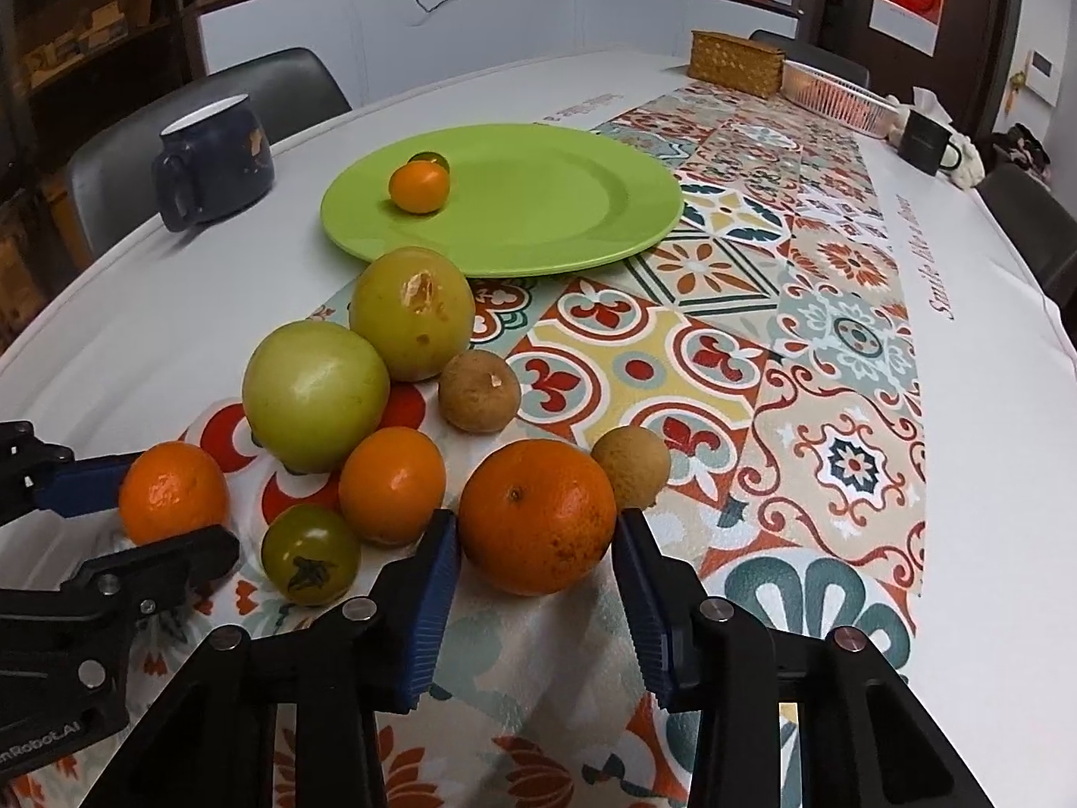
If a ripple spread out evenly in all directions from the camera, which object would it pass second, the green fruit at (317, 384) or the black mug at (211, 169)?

the black mug

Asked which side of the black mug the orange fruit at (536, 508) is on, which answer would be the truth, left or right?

right

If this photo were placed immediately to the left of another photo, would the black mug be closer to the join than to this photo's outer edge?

no

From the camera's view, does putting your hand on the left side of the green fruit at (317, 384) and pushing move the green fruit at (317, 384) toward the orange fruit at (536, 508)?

yes

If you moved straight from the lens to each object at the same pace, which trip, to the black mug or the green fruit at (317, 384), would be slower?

the black mug

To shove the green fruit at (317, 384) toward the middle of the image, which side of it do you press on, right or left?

left

